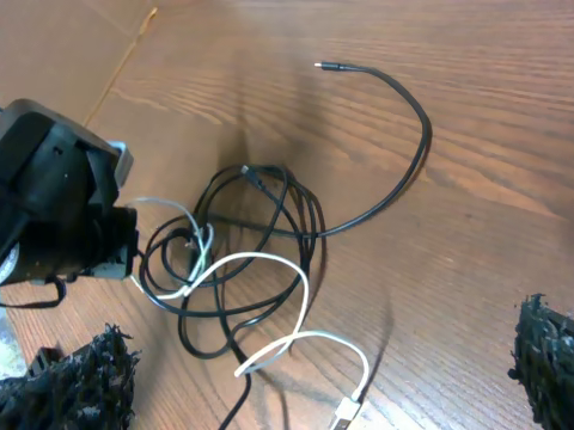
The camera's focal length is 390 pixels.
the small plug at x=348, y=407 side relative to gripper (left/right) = right
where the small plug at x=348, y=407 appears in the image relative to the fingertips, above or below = below
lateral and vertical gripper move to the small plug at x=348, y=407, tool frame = right 1 inch, down 7 inches
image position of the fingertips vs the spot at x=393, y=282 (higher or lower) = lower
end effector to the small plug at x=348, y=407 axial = 5 inches
